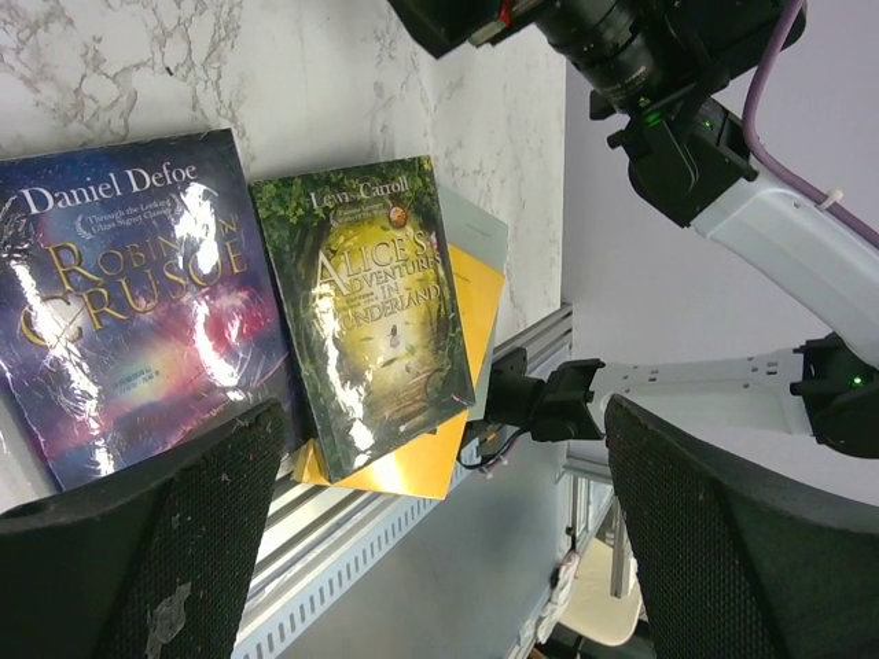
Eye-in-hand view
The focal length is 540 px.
Is 20 inches more than the distance from the fingertips to the blue book at pixel (144,335)? yes
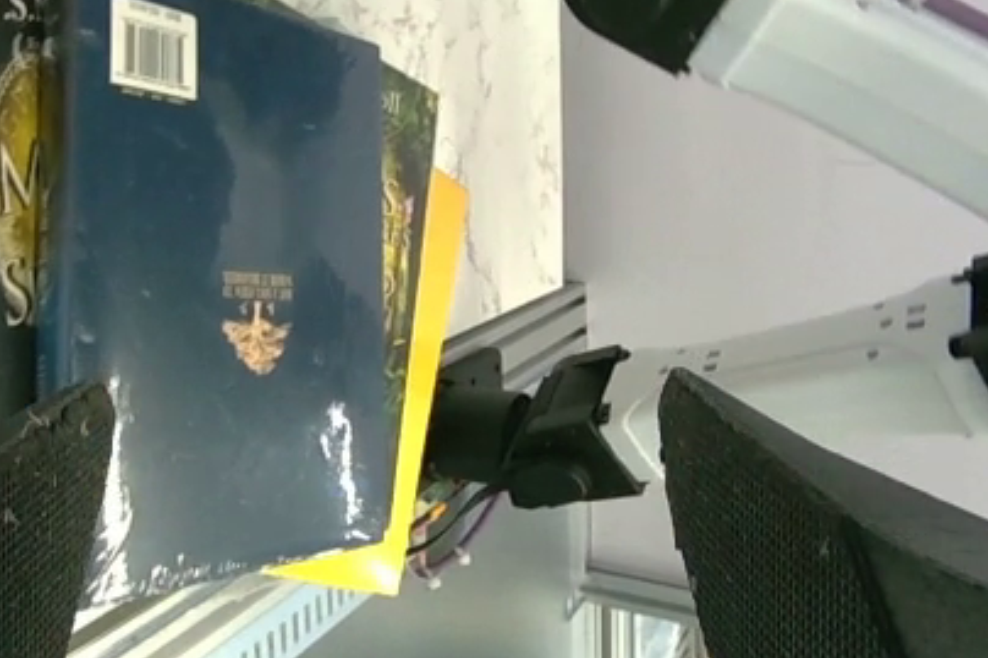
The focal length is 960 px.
Is 16 inches more than the distance from the fingertips to the blue book at pixel (211,284)? yes
